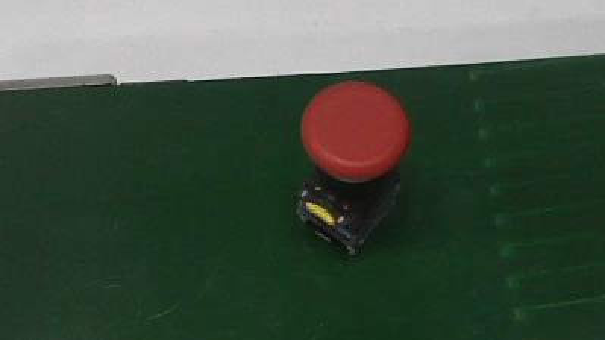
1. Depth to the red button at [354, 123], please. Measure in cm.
26.1 centimeters.
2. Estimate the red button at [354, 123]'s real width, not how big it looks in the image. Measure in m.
0.038 meters.
